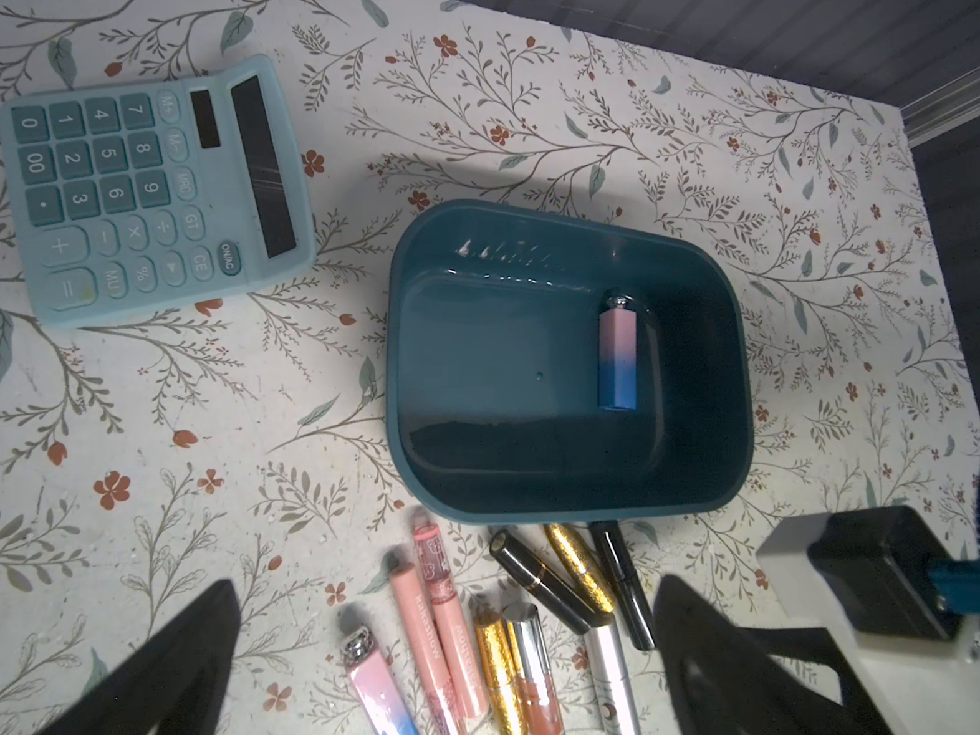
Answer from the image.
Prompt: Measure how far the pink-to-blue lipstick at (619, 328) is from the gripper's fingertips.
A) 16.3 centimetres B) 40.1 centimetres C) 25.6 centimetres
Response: C

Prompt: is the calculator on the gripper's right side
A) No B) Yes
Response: A

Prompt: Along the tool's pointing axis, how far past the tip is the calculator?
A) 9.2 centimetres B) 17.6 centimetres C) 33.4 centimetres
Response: B

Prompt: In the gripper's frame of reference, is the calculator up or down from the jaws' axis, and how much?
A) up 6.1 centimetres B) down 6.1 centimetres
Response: A

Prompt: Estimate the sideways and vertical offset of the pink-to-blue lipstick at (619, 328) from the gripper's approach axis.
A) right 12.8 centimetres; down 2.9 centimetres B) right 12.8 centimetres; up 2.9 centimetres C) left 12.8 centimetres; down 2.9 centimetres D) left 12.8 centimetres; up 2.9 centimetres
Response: A

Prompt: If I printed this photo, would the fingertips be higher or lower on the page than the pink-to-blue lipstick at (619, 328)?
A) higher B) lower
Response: B

